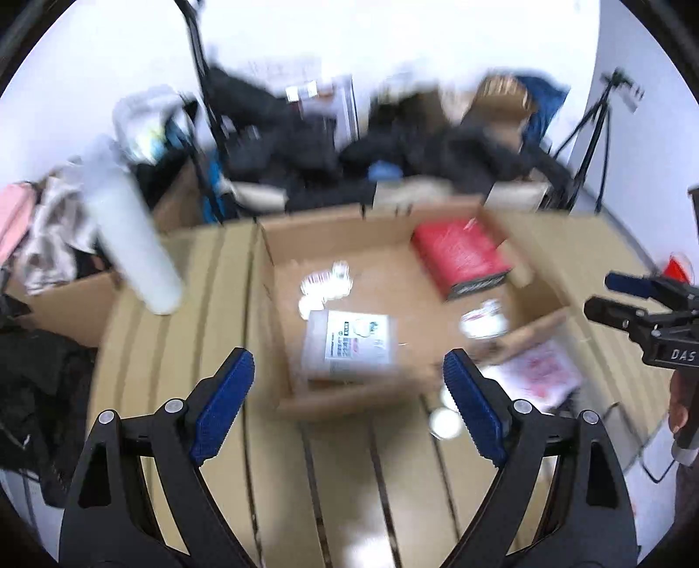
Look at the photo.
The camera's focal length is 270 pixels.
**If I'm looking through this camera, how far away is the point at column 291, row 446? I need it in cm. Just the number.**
20.9

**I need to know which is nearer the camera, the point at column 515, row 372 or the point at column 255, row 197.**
point at column 515, row 372

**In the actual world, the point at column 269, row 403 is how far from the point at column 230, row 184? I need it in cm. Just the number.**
40.9

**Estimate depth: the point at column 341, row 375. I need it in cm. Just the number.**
23.2

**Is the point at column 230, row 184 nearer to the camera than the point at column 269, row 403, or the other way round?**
point at column 269, row 403

